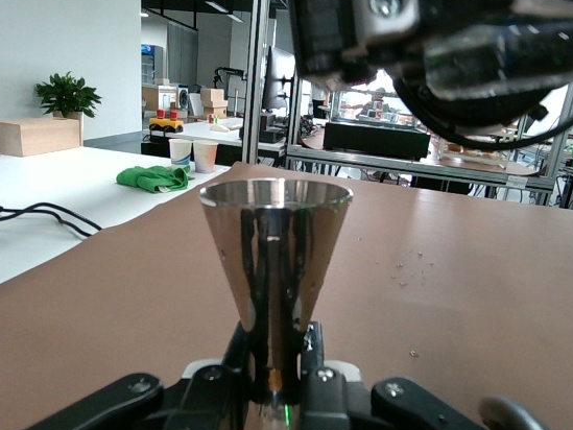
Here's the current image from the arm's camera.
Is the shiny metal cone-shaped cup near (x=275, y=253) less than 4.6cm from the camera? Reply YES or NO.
NO

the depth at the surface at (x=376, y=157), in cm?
179.7

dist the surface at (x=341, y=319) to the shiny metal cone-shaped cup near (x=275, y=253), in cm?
39.1

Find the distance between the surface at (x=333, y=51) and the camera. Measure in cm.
19.0

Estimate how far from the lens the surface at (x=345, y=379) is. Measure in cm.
12.6

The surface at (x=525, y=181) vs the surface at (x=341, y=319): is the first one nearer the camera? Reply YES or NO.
NO

